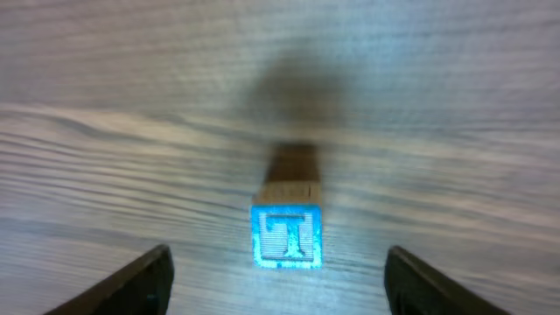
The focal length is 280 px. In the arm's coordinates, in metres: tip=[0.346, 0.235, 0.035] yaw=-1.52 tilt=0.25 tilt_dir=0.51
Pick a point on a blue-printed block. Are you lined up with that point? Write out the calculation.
Blue-printed block: pixel (286, 223)
Going straight down, the gripper lands at: (283, 231)
Gap right in the picture: about 0.002 m
Gap up in the picture: about 0.003 m
Picture right, in the arm's axes = (cos(yaw), sin(yaw)) = (cos(-1.52), sin(-1.52)) = (0.051, -0.999)
Picture up, in the arm's axes = (-sin(yaw), cos(yaw)) = (0.999, 0.051)
Move = gap right * picture right + gap up * picture up = 0.002 * (0.051, -0.999) + 0.003 * (0.999, 0.051) = (0.003, -0.002) m
Goal = tip + move = (0.346, 0.235) + (0.003, -0.002) = (0.349, 0.233) m
Length of the move = sqrt(0.003^2 + (-0.002)^2) = 0.004 m
Lined up (within 0.02 m)? 0.004 < 0.02, so yes
